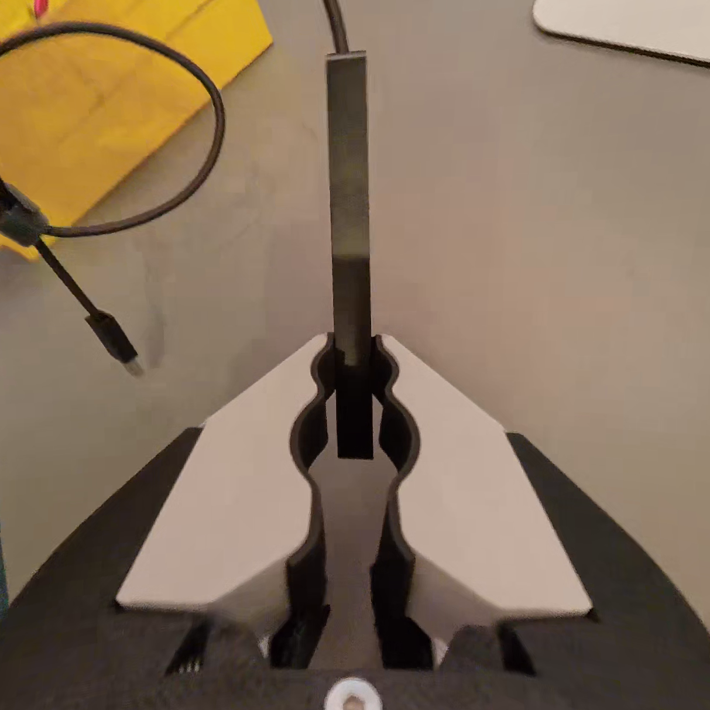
Operator: how much further back is the free USB plug at (112,338) compared to the slim black USB hub at (348,165)
Tell me briefly.
Robot: 12.4cm, approximately.
Operator: Range to the grey table at (611,341)? Answer in a sentence.
Robot: It's about 17.3cm away.
Operator: Which is nearer to us in this shot, the yellow bin at (82,68) or the surface at (614,642)? Answer in a sentence.
Robot: That's the surface at (614,642).
Operator: What's the depth of the surface at (151,395) in this frame? Answer in a sentence.
Robot: The surface at (151,395) sits about 25.8cm away.
Operator: Distance from the slim black USB hub at (348,165) to the free USB plug at (112,338)? Tell me briefly.
Robot: ~18.2cm
Operator: how far away is the grey table at (611,341) from the yellow bin at (82,68)
Tell me briefly.
Robot: Straight line: 37.2cm.
Operator: For this image, determine the depth of the surface at (399,44). Tell me briefly.
Robot: About 32.4cm from the camera.
